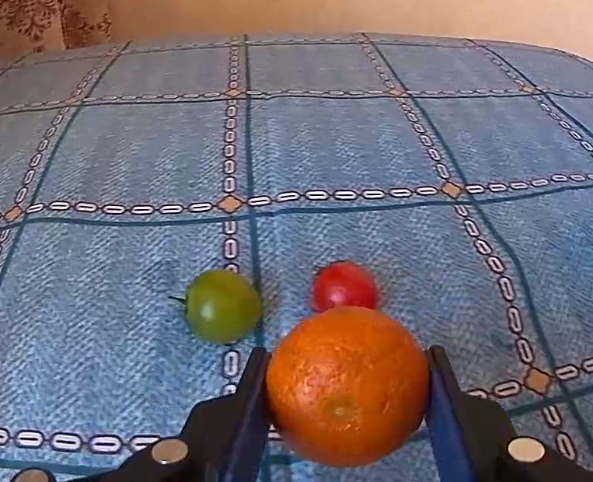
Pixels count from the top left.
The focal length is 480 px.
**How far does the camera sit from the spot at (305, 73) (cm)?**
38.0cm.

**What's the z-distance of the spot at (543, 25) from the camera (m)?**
0.987m.

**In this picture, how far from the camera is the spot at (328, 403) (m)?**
0.096m.

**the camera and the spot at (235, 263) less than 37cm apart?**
Yes.

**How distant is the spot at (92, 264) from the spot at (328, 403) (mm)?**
160mm.

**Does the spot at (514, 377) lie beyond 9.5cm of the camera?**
Yes.

